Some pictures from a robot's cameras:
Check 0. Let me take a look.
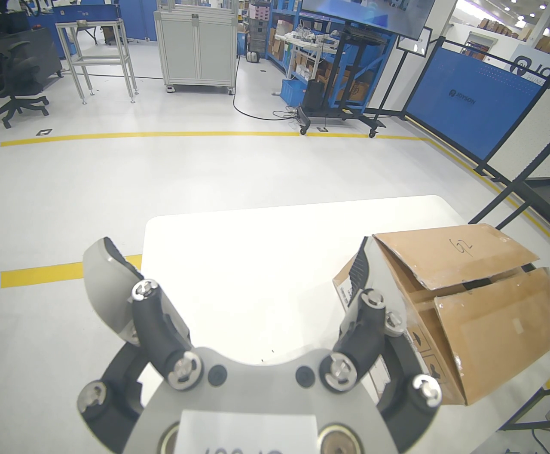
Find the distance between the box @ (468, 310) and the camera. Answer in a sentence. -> I'd say 0.24 meters.
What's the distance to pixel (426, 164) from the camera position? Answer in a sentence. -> I'd say 2.30 meters.
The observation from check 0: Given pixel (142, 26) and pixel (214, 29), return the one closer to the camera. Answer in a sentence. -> Pixel (214, 29) sits closer.
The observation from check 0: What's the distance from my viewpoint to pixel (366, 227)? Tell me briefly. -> Estimated at 0.58 meters.
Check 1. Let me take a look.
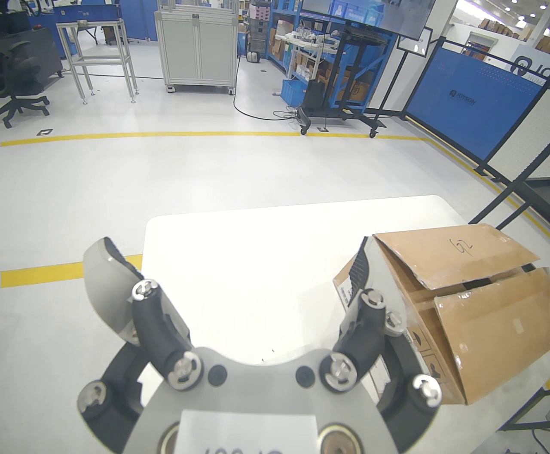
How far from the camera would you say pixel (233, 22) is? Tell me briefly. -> 2.38 meters or so.
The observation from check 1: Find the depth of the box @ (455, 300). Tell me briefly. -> Estimated at 0.25 meters.
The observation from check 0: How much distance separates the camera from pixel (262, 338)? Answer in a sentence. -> I'd estimate 0.36 meters.
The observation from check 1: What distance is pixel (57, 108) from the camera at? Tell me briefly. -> Maybe 2.10 meters.
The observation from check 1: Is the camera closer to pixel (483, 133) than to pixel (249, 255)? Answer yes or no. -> No.
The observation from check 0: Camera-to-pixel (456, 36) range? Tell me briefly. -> About 2.45 meters from the camera.
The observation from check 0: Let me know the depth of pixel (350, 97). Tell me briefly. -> Roughly 2.91 meters from the viewpoint.
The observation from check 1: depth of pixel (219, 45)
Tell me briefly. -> Somewhere near 2.51 meters.
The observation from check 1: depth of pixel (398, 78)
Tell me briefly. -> Close to 2.84 meters.
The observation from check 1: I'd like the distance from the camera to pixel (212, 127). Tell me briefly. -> 2.19 meters, roughly.
